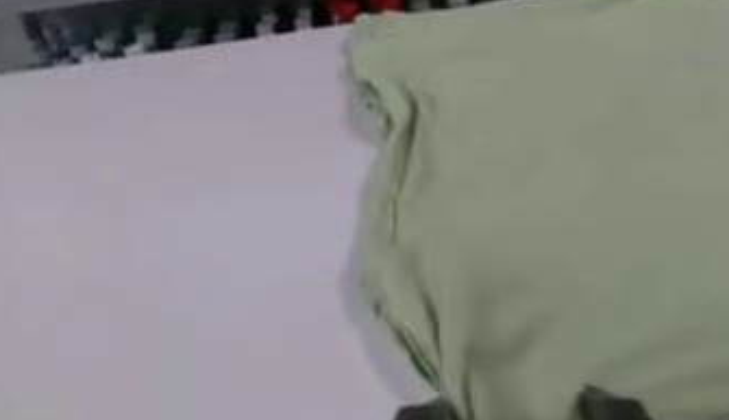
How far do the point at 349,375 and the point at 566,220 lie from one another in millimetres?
123

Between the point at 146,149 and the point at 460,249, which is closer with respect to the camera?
the point at 460,249

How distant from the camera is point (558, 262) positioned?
11.54 inches

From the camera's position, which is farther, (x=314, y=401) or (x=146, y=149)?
(x=146, y=149)

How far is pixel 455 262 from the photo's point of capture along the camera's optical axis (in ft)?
0.978

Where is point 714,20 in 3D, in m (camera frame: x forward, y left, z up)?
(0.494, -0.253, 0.138)

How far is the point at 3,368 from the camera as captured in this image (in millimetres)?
312

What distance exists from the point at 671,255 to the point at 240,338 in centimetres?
18.2

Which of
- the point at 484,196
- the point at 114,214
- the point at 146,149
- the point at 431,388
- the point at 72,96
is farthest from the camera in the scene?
the point at 72,96

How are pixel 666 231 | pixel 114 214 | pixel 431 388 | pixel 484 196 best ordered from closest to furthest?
pixel 431 388
pixel 666 231
pixel 484 196
pixel 114 214

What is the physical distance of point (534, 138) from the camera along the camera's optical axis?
1.288 ft

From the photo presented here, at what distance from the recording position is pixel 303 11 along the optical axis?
1429mm

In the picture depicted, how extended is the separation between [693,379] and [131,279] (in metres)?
0.251

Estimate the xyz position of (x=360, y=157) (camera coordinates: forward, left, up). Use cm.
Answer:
(41.7, 0.1, 2.9)

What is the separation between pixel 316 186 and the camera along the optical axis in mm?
398

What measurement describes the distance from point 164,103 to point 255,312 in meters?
0.262

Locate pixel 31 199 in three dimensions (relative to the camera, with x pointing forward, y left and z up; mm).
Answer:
(438, 185, 5)

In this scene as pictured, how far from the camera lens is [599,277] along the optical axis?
28.1 centimetres

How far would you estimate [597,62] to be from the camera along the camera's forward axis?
0.466 meters

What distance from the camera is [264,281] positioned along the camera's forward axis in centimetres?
33.3

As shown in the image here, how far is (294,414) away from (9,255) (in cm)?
20.4

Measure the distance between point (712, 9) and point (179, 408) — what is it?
0.459 metres

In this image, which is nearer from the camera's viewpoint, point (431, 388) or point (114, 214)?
point (431, 388)
